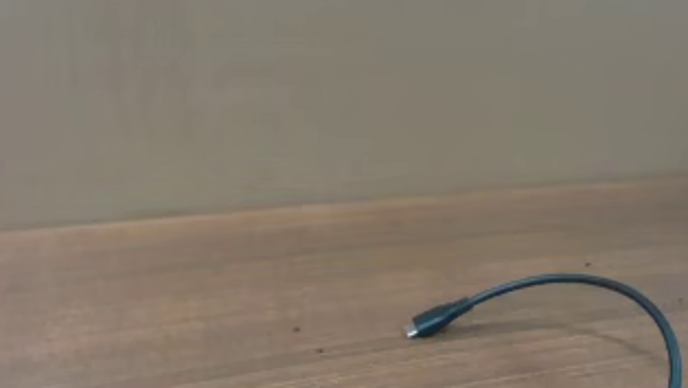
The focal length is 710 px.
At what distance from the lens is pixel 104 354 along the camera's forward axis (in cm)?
43.2

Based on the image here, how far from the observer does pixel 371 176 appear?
645mm

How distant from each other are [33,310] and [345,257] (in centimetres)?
22.1

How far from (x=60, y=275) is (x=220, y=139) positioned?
17.0cm

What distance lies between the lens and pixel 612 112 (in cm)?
66.6

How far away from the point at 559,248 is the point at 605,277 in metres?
0.051

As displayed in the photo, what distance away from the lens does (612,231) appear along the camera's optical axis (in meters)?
0.582

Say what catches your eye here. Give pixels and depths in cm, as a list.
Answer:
- plain beige wall (327,29): 59.2 cm

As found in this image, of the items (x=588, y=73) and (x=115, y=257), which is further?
(x=588, y=73)

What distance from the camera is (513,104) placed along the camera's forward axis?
64.5 centimetres

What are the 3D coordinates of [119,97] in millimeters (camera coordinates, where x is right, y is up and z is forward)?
(-177, 75, 583)

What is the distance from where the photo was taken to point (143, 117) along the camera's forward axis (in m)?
0.591

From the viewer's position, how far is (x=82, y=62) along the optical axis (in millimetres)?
568

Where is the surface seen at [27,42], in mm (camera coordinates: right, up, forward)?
(-237, 112, 556)

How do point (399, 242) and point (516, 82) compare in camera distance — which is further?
point (516, 82)

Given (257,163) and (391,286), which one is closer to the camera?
(391,286)

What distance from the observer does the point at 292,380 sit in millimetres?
405

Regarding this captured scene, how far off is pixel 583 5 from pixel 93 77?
1.348 ft
